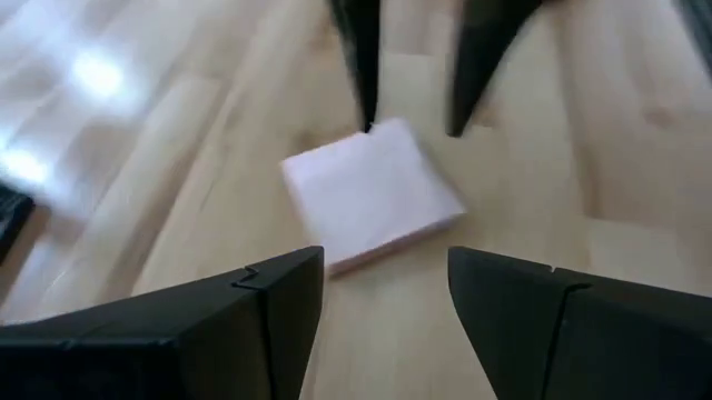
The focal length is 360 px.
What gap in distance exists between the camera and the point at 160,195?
0.697 ft

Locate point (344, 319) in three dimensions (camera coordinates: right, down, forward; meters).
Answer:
(-0.007, 0.056, 0.173)

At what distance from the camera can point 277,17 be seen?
29.7 centimetres

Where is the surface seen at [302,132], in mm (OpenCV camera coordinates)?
(-36, -45, 232)

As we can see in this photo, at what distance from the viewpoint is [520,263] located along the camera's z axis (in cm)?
8.6

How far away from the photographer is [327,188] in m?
0.210

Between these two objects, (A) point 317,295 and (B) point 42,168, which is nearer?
(A) point 317,295

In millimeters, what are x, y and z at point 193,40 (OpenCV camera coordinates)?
(-132, -130, 286)

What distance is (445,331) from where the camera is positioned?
0.168m

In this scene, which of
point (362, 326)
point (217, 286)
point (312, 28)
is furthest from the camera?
point (312, 28)

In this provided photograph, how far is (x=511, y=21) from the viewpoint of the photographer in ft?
0.415

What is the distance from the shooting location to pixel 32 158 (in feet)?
0.757

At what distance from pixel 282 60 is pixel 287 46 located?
0.69 inches

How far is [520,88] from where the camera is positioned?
0.801 feet

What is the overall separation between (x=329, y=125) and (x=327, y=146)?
0.057 feet

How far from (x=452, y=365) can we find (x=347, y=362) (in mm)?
47

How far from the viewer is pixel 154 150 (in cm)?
23.0

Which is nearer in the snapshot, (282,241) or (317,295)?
(317,295)

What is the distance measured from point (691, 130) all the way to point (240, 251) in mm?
278

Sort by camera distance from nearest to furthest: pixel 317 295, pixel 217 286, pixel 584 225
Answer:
pixel 217 286 → pixel 317 295 → pixel 584 225

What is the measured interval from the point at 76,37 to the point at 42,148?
4.76 inches

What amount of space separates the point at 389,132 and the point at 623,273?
0.483 feet

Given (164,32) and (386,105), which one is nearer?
(386,105)
